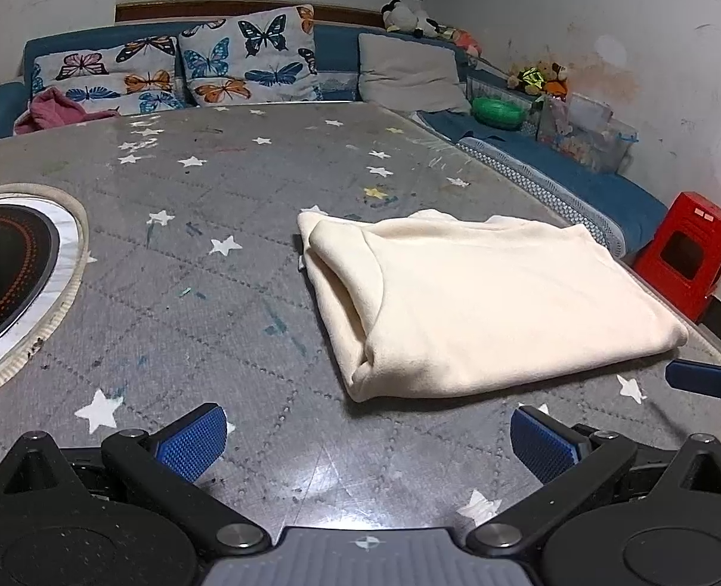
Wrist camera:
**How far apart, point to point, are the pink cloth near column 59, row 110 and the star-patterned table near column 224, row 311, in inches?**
57.6 inches

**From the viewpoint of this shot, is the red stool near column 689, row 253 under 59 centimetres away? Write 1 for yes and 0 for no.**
0

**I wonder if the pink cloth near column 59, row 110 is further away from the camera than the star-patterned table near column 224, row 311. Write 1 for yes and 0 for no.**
1

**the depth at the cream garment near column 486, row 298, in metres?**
0.264 metres

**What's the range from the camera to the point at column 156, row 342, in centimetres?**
22.2 centimetres

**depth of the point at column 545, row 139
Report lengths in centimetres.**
190.9 centimetres

